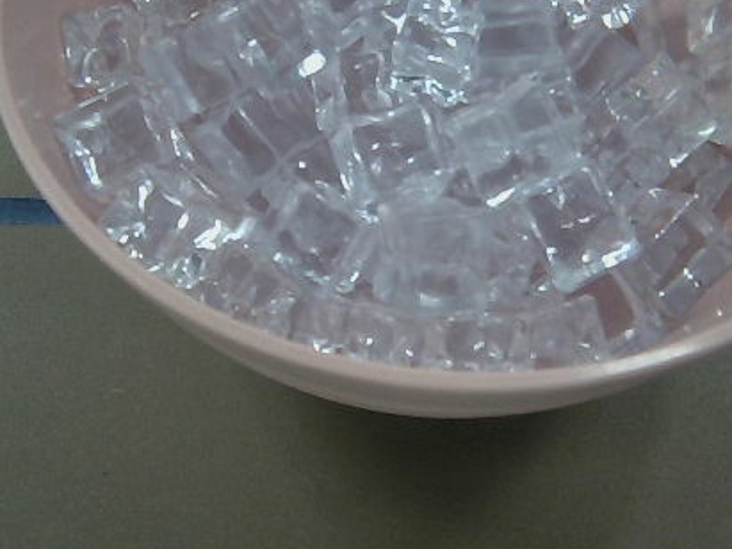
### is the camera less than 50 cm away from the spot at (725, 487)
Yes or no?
Yes

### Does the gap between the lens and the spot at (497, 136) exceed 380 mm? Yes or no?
No

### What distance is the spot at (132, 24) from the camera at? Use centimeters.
About 20.8 cm

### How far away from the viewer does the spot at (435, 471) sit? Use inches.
About 9.0 in

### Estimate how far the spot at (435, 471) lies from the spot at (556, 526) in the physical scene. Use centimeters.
About 3.5 cm

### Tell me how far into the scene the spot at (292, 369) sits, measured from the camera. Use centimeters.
About 14.7 cm

